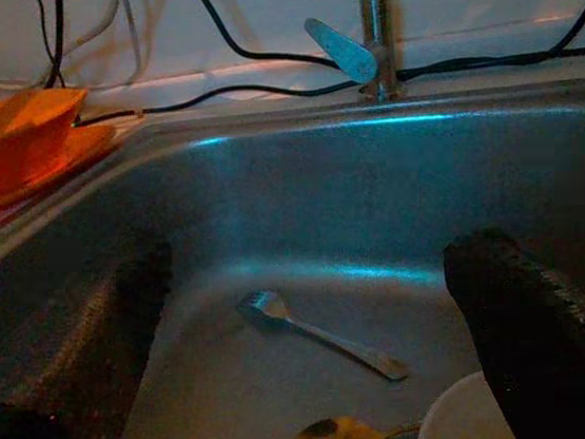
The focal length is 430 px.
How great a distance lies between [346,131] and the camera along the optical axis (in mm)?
386

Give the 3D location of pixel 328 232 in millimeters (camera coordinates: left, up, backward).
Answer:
(-36, -13, -433)

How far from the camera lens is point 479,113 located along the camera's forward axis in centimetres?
34.0

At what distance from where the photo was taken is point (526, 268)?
0.08 metres

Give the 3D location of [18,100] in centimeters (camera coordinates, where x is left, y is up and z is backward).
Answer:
(31.4, 13.6, -47.1)

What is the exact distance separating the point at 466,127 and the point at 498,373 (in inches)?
11.98

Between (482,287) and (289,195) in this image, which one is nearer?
(482,287)

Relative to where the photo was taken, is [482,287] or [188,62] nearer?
[482,287]

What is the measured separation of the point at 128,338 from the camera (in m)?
0.07

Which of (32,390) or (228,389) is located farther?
(228,389)

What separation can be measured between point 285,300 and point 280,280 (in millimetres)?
24

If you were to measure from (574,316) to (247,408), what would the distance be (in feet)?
1.12

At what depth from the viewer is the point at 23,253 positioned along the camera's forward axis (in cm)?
31.5

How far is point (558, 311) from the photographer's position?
6.7cm

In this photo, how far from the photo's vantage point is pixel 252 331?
0.43 metres

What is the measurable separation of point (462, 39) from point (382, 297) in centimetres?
26.0

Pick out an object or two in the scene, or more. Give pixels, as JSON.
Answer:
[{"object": "white dish", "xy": [469, 433]}]

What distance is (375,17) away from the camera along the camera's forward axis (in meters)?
0.37
